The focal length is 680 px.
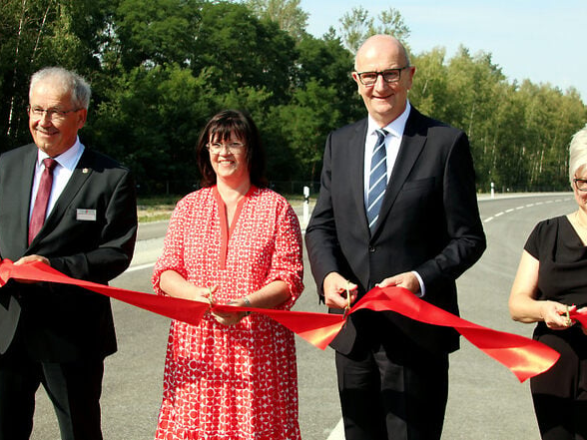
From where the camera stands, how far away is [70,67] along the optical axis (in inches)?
1204

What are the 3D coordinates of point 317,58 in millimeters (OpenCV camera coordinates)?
(2252, -14893, 62201)

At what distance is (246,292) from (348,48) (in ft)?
210

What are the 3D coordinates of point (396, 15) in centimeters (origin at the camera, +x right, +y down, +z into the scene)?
(926, -1834, 6045)

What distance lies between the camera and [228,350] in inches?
136

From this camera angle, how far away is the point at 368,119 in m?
3.42

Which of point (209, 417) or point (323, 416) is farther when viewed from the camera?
point (323, 416)

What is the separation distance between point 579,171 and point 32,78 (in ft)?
8.81

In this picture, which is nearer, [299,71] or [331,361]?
[331,361]

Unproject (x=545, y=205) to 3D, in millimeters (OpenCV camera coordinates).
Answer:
(15855, -942, 42361)

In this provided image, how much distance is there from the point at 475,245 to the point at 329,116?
52.5 metres

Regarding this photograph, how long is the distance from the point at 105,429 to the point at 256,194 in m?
2.14

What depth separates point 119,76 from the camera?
44102 mm

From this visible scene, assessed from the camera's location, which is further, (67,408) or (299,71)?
(299,71)

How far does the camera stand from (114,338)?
357 centimetres

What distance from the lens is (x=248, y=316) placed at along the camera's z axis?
11.3 feet

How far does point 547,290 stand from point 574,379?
0.41 metres

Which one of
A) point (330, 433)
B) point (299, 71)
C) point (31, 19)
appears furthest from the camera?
point (299, 71)

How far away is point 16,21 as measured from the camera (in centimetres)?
2959

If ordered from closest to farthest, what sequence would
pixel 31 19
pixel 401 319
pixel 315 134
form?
pixel 401 319
pixel 31 19
pixel 315 134

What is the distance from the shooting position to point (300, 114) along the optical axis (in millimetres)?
52434

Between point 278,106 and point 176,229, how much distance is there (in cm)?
5385

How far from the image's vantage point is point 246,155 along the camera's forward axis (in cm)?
359
